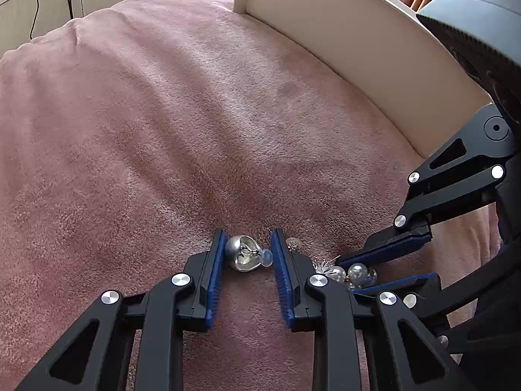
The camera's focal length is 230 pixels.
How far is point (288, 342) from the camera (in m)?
0.091
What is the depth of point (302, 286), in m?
0.076
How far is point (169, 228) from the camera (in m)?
0.108
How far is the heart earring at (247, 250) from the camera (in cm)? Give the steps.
Real size ≈ 1.7 cm
Endpoints: (244, 235), (252, 270)
Apparent size = √((252 - 244)² + (270 - 235)²) = 36 px
Depth = focal length · real size / apparent size = 230 · 1.7 / 36 = 10.9 cm
